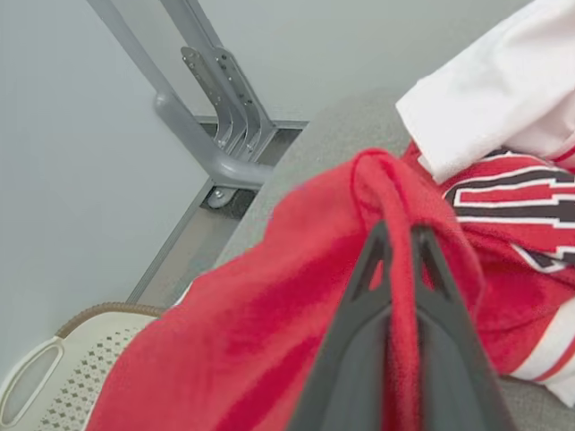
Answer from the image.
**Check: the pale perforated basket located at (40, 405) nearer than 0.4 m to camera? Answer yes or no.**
no

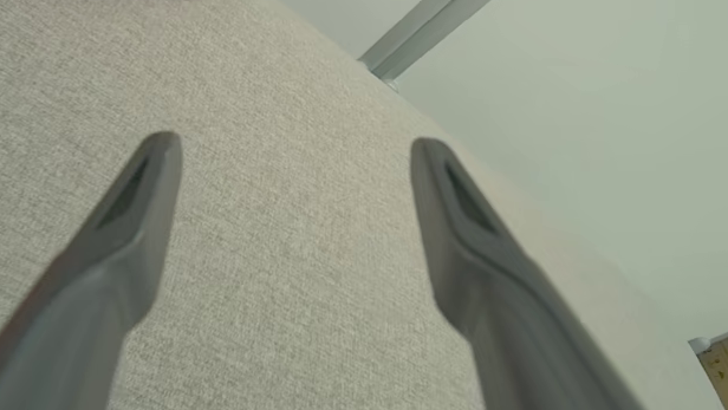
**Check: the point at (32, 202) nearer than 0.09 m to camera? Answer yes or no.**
no

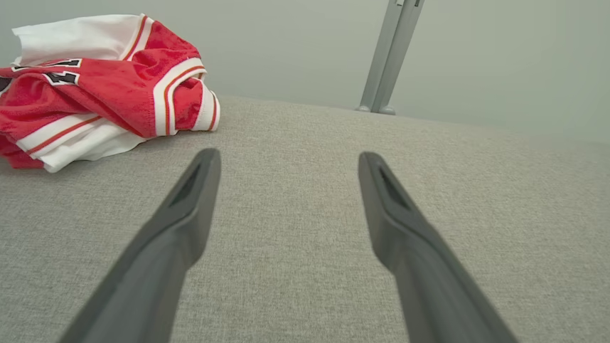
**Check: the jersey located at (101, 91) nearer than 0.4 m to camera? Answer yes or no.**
yes

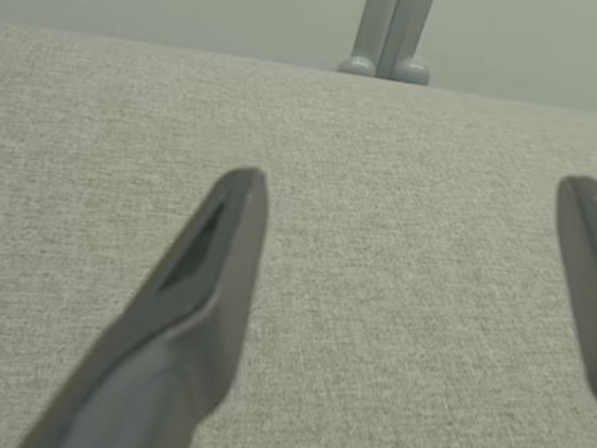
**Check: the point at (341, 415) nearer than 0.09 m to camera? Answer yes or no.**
no

